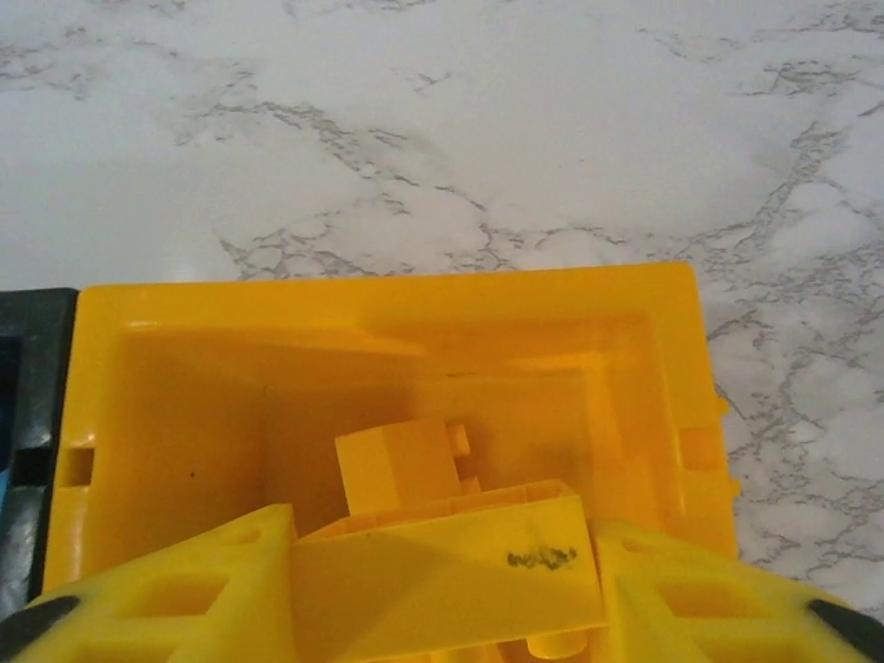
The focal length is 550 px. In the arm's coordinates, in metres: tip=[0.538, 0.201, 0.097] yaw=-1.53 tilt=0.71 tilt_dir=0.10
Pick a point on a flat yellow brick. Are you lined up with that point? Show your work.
Flat yellow brick: pixel (442, 567)
Spot straight below the gripper: (445, 545)
Gap right in the image ≈ 0.001 m
Gap up in the image ≈ -0.002 m
Image right, in the arm's axes = (cos(yaw), sin(yaw)) = (cos(-1.53), sin(-1.53)) = (0.041, -0.999)
Image up, in the arm's axes = (-sin(yaw), cos(yaw)) = (0.999, 0.041)
Move = gap right · image right + gap up · image up = 0.001 · (0.041, -0.999) + (-0.002) · (0.999, 0.041) = (-0.002, -0.001) m
New position = tip + move = (0.538, 0.201) + (-0.002, -0.001) = (0.536, 0.200) m
Distance to move = √((-0.002)² + (-0.001)²) = 0.002 m
Lined up (within 0.02 m)? 0.002 < 0.02, so yes
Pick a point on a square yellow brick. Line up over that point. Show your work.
Square yellow brick: pixel (392, 463)
Spot straight below the gripper: (445, 545)
Gap right in the image ≈ -0.016 m
Gap up in the image ≈ 0.016 m
Image right, in the arm's axes = (cos(yaw), sin(yaw)) = (cos(-1.53), sin(-1.53)) = (0.041, -0.999)
Image up, in the arm's axes = (-sin(yaw), cos(yaw)) = (0.999, 0.041)
Move = gap right · image right + gap up · image up = -0.016 · (0.041, -0.999) + 0.016 · (0.999, 0.041) = (0.015, 0.017) m
New position = tip + move = (0.538, 0.201) + (0.015, 0.017) = (0.553, 0.218) m
Distance to move = √(0.015² + 0.017²) = 0.023 m
Lined up before the move (within 0.02 m)? 0.023 ≥ 0.02, so no
